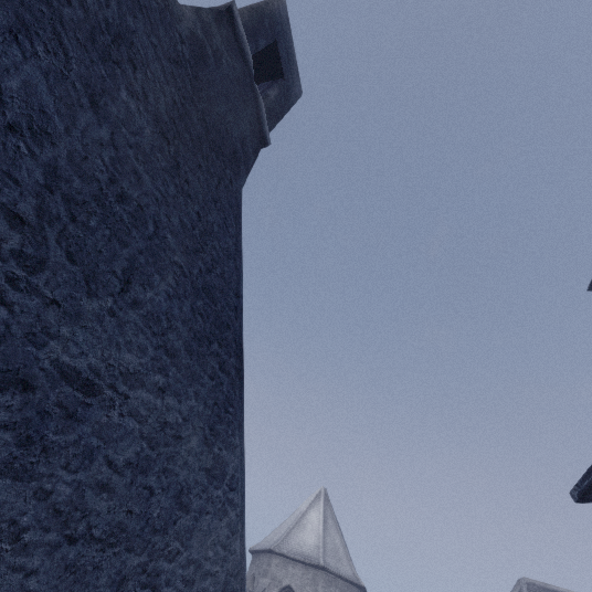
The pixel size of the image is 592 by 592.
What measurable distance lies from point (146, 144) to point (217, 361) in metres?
2.46

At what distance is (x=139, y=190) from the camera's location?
3116 millimetres

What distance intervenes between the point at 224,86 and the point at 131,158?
2003 millimetres

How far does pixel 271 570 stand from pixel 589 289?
19286 mm

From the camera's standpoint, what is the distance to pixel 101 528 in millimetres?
2721

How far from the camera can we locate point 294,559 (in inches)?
732

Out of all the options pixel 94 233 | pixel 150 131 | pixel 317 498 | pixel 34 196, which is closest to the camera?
pixel 34 196

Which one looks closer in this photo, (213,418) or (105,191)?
(105,191)

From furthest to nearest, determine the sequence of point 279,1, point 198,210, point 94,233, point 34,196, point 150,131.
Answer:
1. point 279,1
2. point 198,210
3. point 150,131
4. point 94,233
5. point 34,196

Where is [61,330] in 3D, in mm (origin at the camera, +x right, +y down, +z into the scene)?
(-1698, 250, 2448)

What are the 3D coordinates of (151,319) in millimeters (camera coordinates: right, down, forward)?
(-1370, 223, 3254)

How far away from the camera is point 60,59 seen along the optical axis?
236cm

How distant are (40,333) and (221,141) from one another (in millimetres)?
3056

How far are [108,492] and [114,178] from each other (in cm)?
257

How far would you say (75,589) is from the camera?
2518 millimetres

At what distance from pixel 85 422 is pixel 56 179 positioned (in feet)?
5.91

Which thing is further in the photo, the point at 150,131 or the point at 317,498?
the point at 317,498

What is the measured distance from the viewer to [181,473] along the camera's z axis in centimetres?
361

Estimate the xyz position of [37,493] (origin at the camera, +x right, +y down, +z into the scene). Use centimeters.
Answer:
(-175, 133, 228)

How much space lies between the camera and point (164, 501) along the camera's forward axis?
3.37 metres

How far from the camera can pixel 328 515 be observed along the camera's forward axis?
862 inches

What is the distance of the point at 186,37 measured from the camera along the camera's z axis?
11.9 feet

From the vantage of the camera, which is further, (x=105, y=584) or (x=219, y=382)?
(x=219, y=382)
